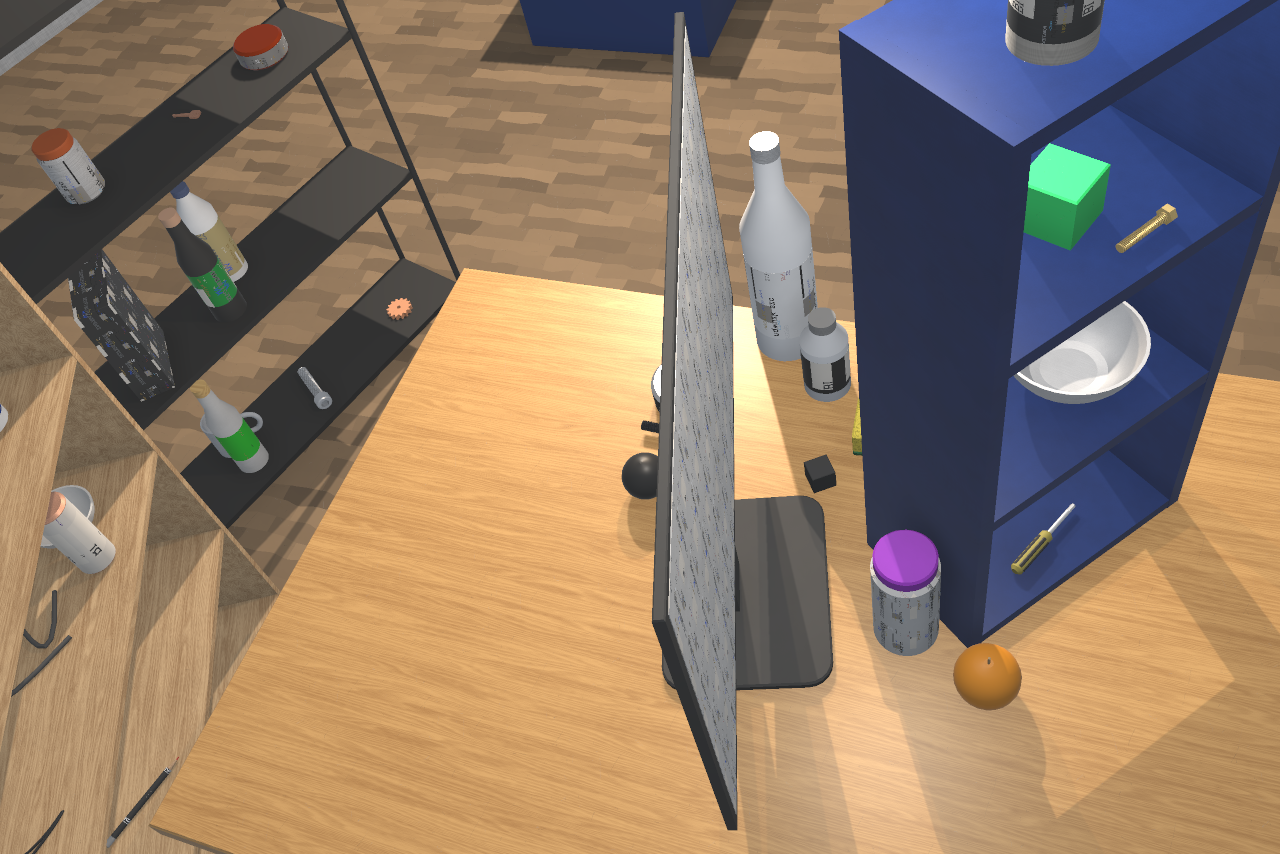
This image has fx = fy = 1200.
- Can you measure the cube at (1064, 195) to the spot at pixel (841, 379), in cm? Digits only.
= 51
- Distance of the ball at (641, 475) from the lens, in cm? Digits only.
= 130
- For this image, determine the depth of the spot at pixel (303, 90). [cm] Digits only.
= 306
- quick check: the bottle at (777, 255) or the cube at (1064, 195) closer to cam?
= cube
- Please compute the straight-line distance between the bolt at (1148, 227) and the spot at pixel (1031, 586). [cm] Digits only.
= 43
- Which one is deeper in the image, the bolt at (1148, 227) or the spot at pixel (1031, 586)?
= spot at pixel (1031, 586)
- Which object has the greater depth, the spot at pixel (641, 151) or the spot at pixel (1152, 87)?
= spot at pixel (641, 151)
